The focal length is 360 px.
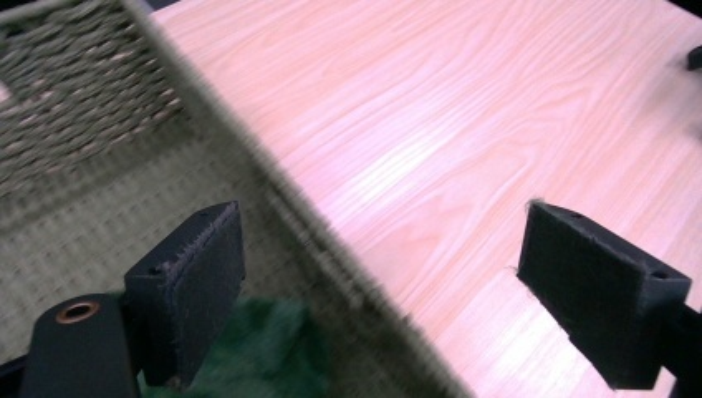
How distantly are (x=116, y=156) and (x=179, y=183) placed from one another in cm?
5.9

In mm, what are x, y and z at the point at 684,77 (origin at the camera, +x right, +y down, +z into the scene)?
(354, -130, 380)

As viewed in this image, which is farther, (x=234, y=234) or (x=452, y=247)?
(x=452, y=247)

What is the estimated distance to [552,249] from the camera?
0.285ft

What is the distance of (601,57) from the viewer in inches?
15.19

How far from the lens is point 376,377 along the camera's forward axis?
0.224 meters

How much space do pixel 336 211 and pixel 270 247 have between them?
5.7 centimetres

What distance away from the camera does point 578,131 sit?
33.4 cm

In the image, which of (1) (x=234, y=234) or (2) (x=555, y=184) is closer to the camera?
(1) (x=234, y=234)

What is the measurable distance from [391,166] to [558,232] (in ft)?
0.723

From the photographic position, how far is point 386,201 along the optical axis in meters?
0.286

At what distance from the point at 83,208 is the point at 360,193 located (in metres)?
0.206

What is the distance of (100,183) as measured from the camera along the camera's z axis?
0.273 meters

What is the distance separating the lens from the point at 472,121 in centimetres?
33.0

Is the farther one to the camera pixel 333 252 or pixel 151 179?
pixel 151 179

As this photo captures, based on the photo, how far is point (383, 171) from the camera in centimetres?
29.9

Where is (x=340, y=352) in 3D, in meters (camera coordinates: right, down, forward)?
(-0.007, 0.098, 0.230)

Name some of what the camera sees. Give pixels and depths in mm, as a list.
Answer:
- cloth (267, 349): 224 mm
